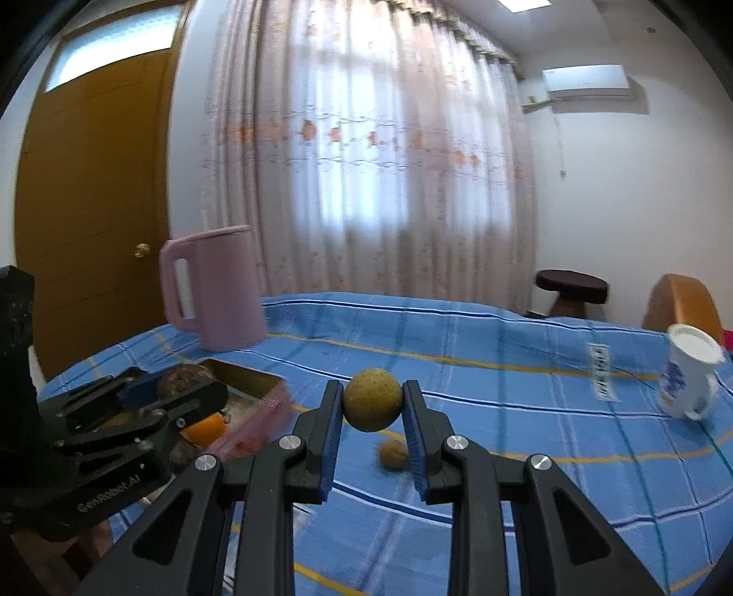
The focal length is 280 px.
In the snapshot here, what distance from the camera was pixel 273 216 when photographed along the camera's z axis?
1.03 m

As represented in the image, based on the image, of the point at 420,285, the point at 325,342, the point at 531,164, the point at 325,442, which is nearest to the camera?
the point at 325,442

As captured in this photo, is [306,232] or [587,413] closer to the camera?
[587,413]

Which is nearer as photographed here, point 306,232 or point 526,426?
point 526,426

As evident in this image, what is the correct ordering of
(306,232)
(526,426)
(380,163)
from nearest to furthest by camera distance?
1. (526,426)
2. (306,232)
3. (380,163)

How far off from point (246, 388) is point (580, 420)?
403 millimetres

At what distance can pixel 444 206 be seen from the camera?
1.48 m

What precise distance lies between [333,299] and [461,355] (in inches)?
10.07

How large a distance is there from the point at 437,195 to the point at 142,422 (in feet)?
5.25

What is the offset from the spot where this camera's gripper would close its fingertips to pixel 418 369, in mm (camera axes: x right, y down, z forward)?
(65, 37, 247)

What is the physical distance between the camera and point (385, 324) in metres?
0.45

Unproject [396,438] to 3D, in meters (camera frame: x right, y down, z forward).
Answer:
(0.026, 0.120, 0.256)

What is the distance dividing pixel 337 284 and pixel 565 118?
2434 mm

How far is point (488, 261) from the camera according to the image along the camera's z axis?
1900mm

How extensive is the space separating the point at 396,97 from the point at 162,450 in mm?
1659

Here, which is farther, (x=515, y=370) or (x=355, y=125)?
(x=355, y=125)

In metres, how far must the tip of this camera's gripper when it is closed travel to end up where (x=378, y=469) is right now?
0.13

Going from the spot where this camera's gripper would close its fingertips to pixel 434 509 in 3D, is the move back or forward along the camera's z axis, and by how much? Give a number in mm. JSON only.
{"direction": "forward", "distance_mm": 45}

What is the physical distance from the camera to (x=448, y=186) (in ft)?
4.84

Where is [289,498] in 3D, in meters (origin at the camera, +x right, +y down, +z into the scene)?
(-0.022, 0.051, 0.064)

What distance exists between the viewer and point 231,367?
0.32 m

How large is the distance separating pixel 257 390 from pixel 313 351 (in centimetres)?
14.1

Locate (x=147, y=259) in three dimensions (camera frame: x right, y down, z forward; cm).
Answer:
(-89.3, -22.7, 85.3)

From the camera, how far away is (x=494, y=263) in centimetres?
192.0

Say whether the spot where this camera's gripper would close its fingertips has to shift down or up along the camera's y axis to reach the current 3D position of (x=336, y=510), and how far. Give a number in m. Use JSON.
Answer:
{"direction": "down", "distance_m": 0.114}

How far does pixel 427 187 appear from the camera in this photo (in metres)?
1.35

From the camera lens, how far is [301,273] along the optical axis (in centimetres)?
117.6
